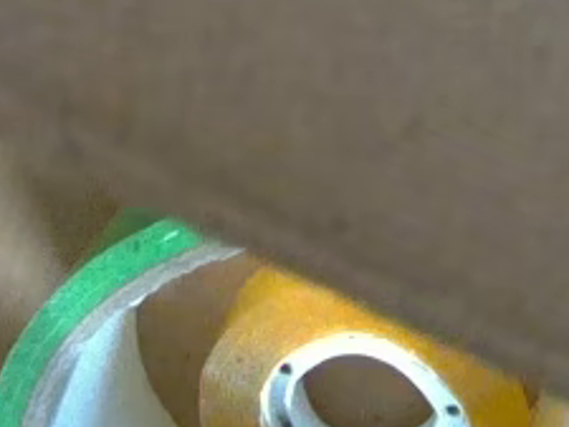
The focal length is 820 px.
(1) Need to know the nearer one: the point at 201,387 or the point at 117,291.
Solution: point at 117,291
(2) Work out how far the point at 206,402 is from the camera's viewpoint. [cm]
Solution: 14.0
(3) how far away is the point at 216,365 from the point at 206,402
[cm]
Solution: 0.8
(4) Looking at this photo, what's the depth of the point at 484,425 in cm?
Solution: 13.4
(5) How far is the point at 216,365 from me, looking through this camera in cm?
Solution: 13.7
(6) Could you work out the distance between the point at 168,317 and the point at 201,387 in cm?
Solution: 1.7
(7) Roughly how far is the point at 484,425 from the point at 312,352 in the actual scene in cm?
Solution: 3.1
